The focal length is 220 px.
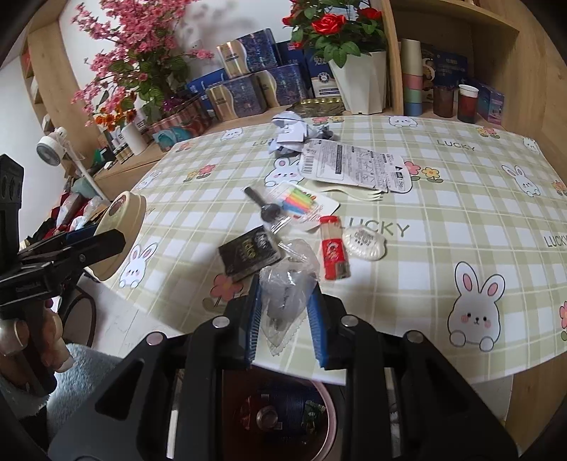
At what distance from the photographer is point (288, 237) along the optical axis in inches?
10.53

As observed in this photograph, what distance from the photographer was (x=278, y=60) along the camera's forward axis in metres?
0.623

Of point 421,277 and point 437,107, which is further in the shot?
point 437,107

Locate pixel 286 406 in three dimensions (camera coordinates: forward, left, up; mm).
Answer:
(368, -5, -399)

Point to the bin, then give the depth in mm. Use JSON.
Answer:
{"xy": [327, 400], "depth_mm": 240}

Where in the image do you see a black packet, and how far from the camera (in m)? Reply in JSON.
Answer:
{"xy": [250, 254], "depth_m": 0.245}

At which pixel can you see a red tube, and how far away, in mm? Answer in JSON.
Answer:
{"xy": [333, 254], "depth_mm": 224}

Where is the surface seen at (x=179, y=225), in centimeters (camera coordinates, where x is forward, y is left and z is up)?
(34.7, 18.1, 0.3)

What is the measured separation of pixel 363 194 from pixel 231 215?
7.64 inches

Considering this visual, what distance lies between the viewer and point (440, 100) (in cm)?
43.5

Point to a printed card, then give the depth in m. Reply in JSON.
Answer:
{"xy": [354, 166], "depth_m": 0.302}

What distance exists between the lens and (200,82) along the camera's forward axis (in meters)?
0.801

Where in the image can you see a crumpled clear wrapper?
[285, 298]

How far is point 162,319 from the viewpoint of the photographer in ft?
0.742

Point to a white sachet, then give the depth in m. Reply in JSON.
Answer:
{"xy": [365, 243], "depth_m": 0.217}

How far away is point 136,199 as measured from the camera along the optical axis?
15.6 cm

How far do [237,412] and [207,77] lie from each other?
3.962 ft

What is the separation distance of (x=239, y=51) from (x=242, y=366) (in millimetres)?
882

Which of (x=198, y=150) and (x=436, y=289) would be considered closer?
(x=436, y=289)

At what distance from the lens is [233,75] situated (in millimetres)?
684

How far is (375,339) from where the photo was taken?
63 mm

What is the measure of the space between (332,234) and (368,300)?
3.40 inches

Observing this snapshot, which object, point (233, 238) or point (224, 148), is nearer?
point (233, 238)
